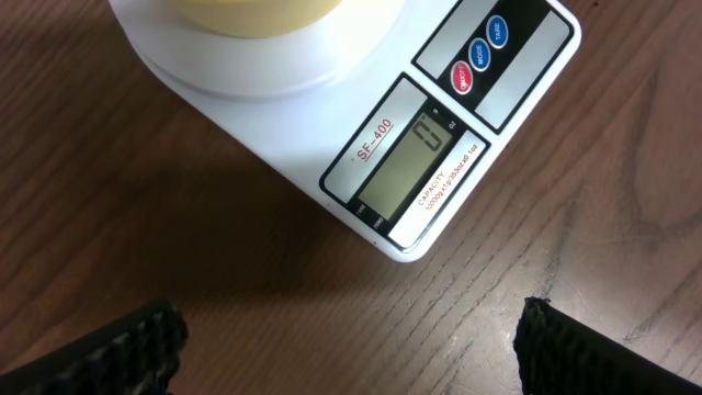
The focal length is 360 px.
Q: How far do I shift left or right to line up with the scale @ (x=378, y=102) (mm)? Positive means right.
A: +13
Q: How far does the hand need to go straight ahead to be even with the yellow scoop @ (x=245, y=18) (mm)?
A: 68
Q: How far in front of the end effector tip, along its axis, is the scale @ (x=378, y=102) (mm)?
A: 100
